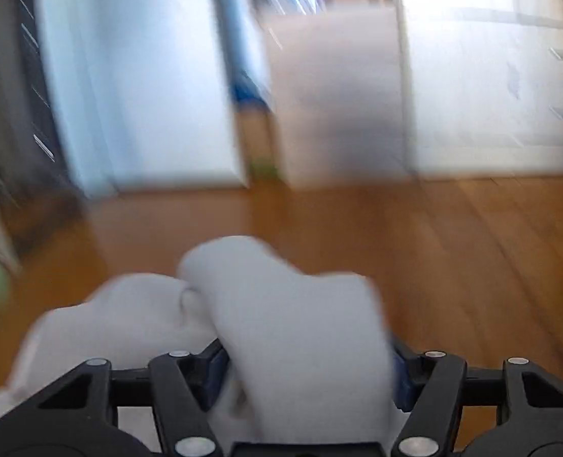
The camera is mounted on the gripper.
Q1. What's the 3D distance the spot at (165, 238) to the wooden floor at (464, 247)? Give it in centimeters.
A1. 78.8

Q2. Estimate, in the real 3D scene, the distance from the spot at (518, 201) to the spot at (335, 98). Give it in centimeters.
A2. 63.9

Q3. Let me know the depth of the wooden floor at (464, 247). Give it in centimeters.
A3. 74.3

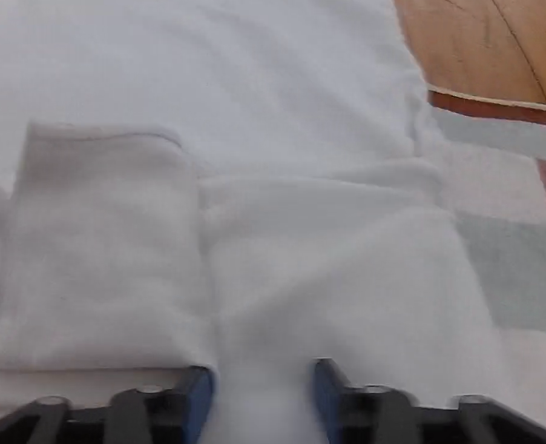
Q4. What's the 3D distance the white garment at (178, 92) to the spot at (172, 106)? Give it in centimeters.
A4. 1.5

Q5. Estimate, in the real 3D scene, the distance from the spot at (448, 286) to the spot at (55, 338). Give it in centimeters.
A5. 16.2

Q6. Let me know the depth of the white garment at (178, 92). Give it in centimeters.
A6. 29.4

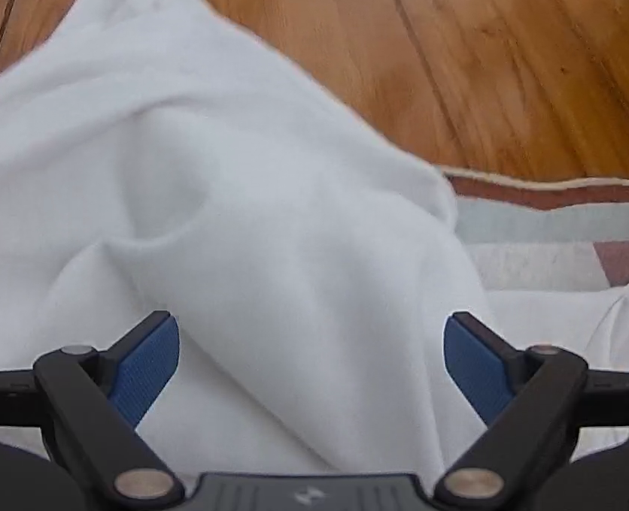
Q7. What's the 3D distance the garment at (180, 193) to the striped rug at (541, 253)? Give it in centimeters.
A7. 26.5

Q8. Estimate, in the real 3D scene, the distance from the spot at (41, 241) to the spot at (16, 225). Give it in centimeters.
A8. 1.8

Q9. Let me know the depth of the spot at (41, 241). Give it in centimeters.
A9. 27.0

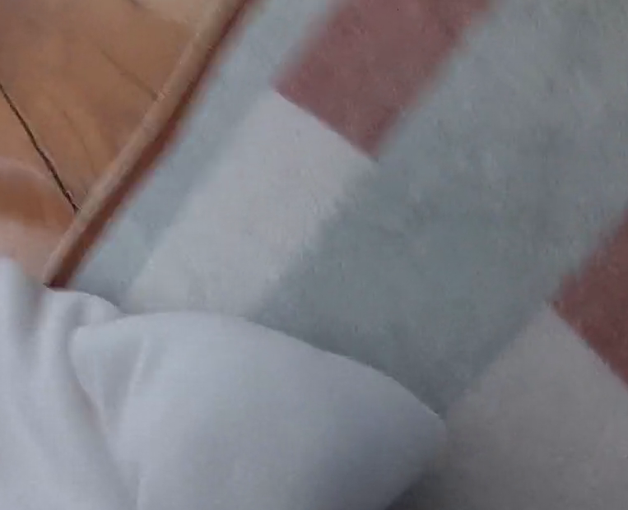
Q10. What's the 3D distance the spot at (603, 3) to the rug at (483, 173)? Give it in centimeters.
A10. 6.0

Q11. Estimate, in the real 3D scene, the distance from the spot at (472, 210) to the spot at (202, 70). Give it in centimeters.
A11. 13.4

Q12. Let me know the depth of the spot at (523, 500). Give it in centimeters.
A12. 11.4

